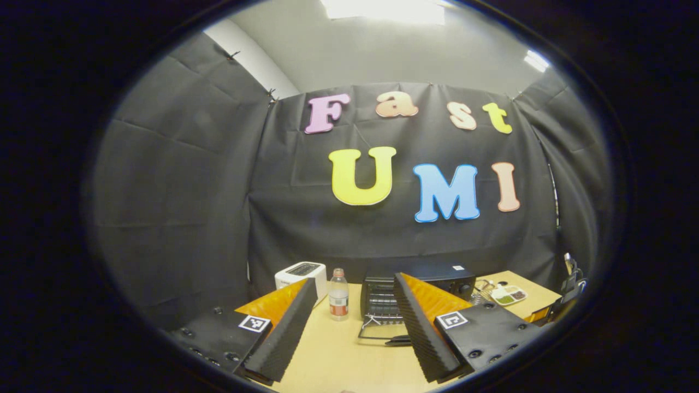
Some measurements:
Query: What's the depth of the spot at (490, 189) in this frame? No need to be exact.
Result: 740 millimetres
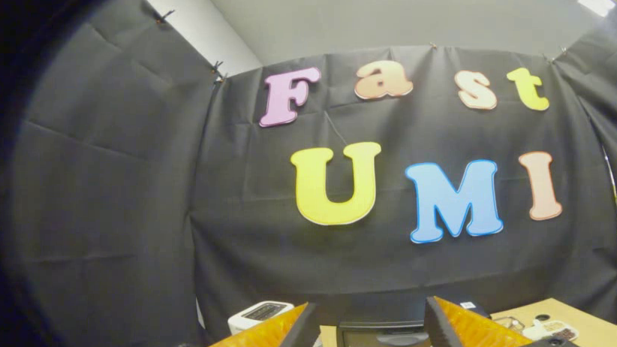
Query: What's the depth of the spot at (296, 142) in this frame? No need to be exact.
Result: 1029 millimetres
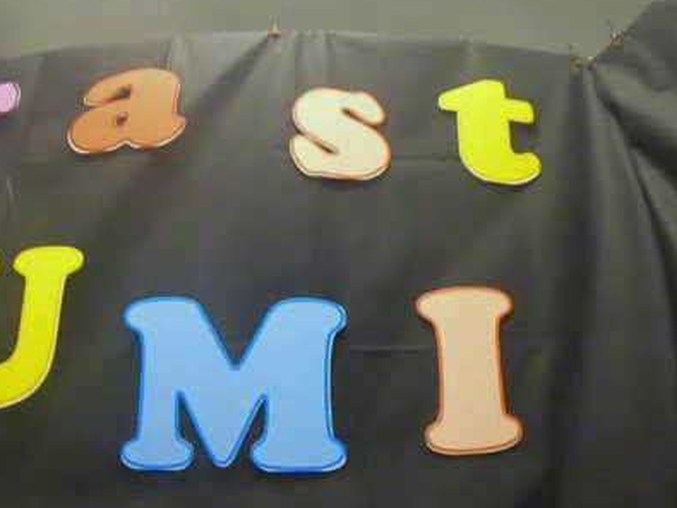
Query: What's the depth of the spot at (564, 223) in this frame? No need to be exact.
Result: 942 millimetres
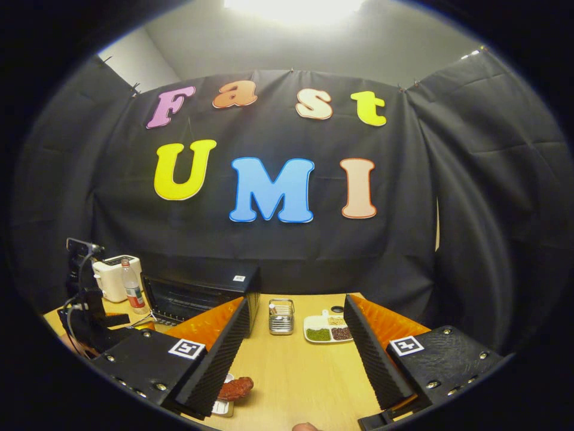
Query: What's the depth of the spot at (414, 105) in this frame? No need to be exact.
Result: 748 millimetres
